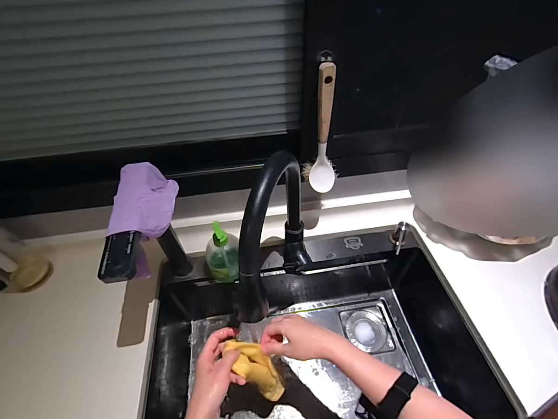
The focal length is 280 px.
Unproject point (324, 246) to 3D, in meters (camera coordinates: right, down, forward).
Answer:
(0.119, 0.096, 0.721)

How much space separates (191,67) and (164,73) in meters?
0.056

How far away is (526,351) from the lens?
60.4 cm

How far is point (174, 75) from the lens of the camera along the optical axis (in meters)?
0.552

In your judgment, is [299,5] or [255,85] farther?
[255,85]

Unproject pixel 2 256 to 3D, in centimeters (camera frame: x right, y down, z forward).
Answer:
(-53.6, 9.1, 53.9)

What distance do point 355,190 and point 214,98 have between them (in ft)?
1.629

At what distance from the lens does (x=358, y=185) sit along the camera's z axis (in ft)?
2.809

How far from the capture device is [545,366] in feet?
1.866

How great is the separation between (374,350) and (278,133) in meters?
0.649

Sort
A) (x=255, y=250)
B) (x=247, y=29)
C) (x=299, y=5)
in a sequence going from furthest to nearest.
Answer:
(x=247, y=29) > (x=299, y=5) > (x=255, y=250)

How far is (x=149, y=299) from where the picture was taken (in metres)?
0.608

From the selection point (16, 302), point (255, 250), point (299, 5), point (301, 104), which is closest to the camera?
point (255, 250)

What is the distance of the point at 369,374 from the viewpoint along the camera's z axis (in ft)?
1.256

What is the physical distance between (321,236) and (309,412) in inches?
16.45

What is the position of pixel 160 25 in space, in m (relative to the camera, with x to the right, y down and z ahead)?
(-0.209, -0.324, 0.489)

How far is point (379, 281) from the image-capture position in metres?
0.895

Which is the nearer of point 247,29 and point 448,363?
point 247,29

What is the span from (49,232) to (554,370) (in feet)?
3.756

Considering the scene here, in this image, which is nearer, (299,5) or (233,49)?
(299,5)

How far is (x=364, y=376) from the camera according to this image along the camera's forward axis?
385 millimetres

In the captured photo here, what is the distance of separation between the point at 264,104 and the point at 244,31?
13.1cm

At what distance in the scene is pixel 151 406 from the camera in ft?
1.910
